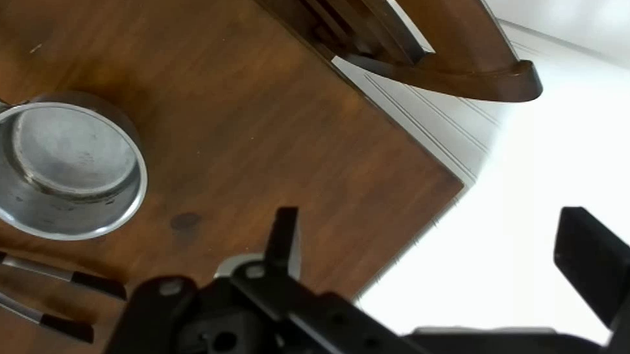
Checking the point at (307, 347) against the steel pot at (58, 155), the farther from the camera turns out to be the steel pot at (58, 155).
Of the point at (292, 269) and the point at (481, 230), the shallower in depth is the point at (292, 269).
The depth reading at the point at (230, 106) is 57.1 centimeters.
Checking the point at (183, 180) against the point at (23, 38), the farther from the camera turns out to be the point at (183, 180).
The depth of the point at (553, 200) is 65.3 centimeters.
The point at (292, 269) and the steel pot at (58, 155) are 50.2 centimeters apart.
